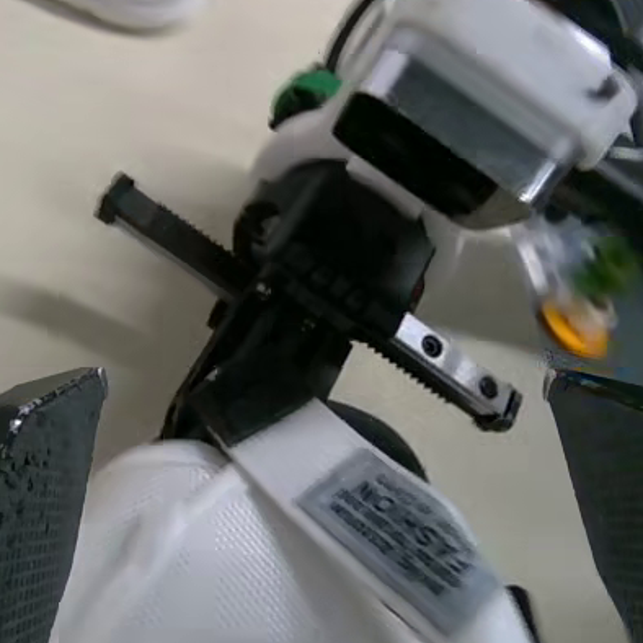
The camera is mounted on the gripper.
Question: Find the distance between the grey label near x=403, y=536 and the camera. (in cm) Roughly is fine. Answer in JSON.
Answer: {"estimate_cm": 11}

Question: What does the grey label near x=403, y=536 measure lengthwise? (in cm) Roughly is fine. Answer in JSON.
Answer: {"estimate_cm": 3}

